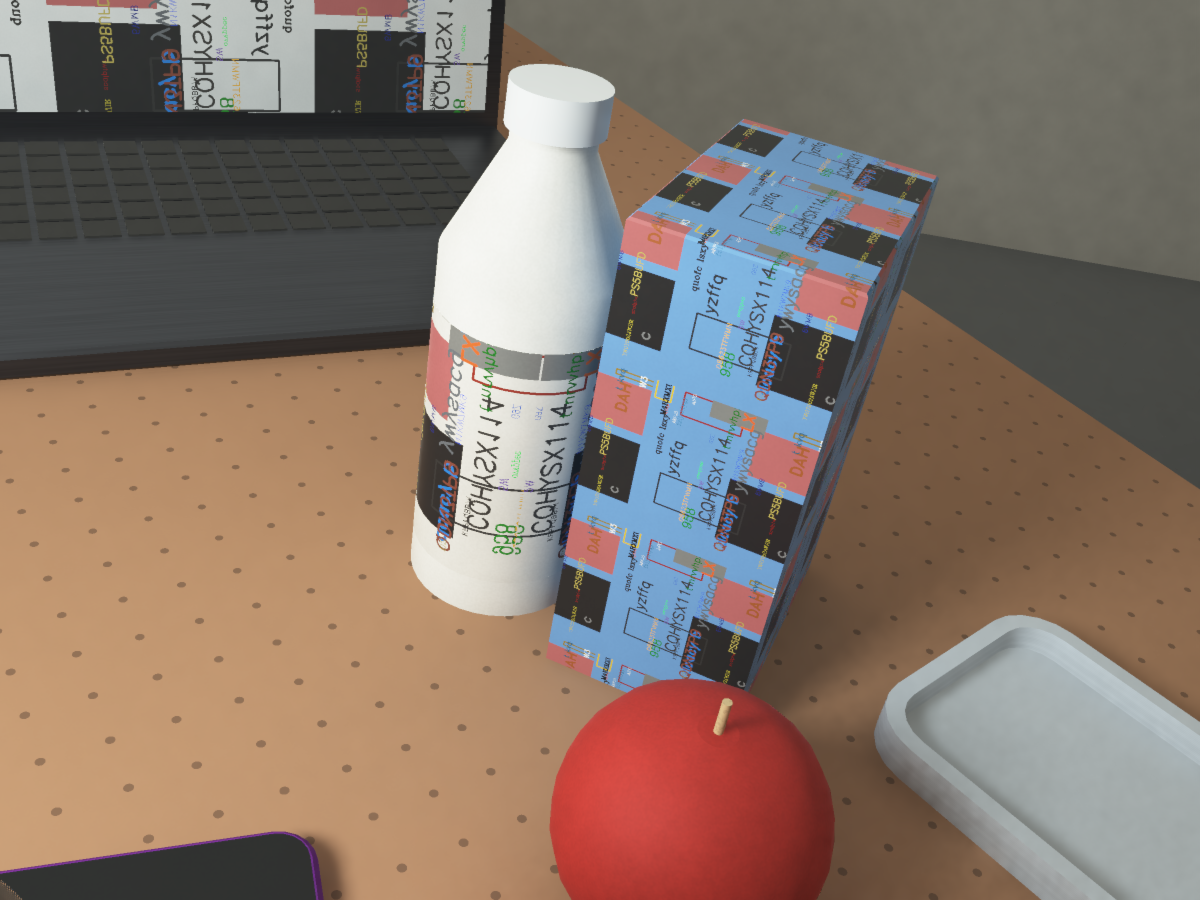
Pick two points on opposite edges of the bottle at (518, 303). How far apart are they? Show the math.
Real size ≈ 17.9 cm
Edges: (463, 609), (562, 66)
Apparent size = √((562 - 463)² + (609 - 66)²) = 552 px
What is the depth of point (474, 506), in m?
0.389
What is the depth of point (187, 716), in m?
0.358
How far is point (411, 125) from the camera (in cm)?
73.4
